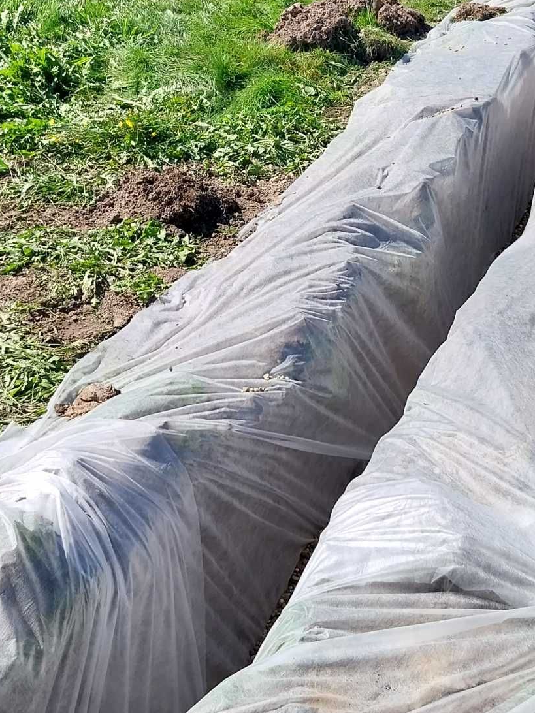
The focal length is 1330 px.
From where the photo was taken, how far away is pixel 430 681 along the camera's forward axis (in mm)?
2885

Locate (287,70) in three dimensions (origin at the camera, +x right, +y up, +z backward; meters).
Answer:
(0.11, 1.59, -7.26)

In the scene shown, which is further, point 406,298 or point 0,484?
point 406,298

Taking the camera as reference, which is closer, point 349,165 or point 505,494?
point 505,494

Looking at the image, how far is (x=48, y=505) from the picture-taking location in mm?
3365

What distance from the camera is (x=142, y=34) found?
7758 mm

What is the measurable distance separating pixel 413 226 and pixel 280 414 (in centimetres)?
123

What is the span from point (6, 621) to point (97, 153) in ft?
12.4

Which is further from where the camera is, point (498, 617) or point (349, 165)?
point (349, 165)

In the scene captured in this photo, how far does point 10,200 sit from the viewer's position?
617 cm

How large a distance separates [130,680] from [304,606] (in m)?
0.53

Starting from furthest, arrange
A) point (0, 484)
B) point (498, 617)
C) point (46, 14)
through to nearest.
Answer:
1. point (46, 14)
2. point (0, 484)
3. point (498, 617)

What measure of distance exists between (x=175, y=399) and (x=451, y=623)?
122cm

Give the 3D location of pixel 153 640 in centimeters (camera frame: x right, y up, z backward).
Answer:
(-28, -71, -346)

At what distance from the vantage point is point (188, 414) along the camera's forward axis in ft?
12.6

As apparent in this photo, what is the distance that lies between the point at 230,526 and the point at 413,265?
1.36 meters

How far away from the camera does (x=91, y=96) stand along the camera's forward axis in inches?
281

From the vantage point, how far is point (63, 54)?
7504 millimetres

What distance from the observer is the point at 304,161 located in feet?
21.2

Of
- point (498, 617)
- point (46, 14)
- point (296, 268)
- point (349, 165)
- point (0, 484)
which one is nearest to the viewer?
point (498, 617)

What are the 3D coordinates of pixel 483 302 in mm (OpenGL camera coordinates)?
(705, 177, -4315)

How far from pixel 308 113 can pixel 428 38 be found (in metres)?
0.77

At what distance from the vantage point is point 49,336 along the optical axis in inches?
201
